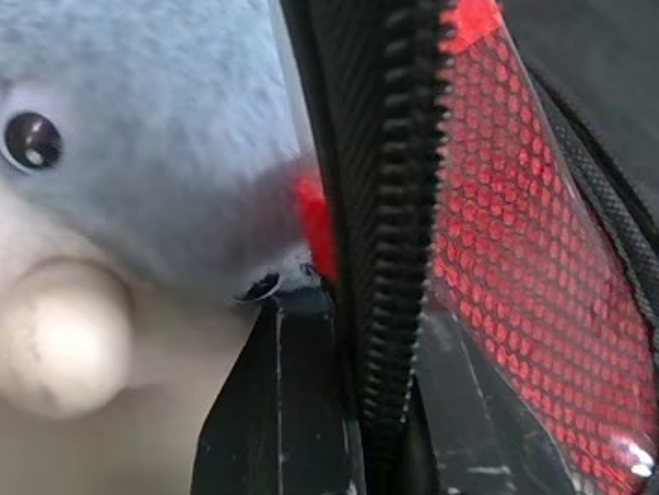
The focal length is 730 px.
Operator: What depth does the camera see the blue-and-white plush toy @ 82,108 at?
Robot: Approximately 8.7cm.
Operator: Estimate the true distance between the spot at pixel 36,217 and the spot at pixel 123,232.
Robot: Best guess: 1.1cm.
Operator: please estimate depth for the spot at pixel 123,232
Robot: Around 9.1cm.
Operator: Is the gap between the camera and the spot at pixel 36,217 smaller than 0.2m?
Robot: yes
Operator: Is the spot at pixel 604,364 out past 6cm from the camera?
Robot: yes
